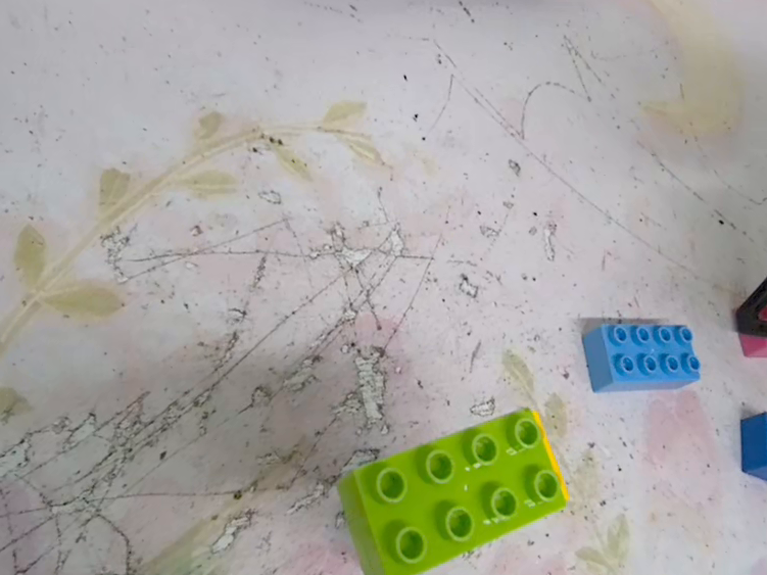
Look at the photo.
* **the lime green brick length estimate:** 2.6 in
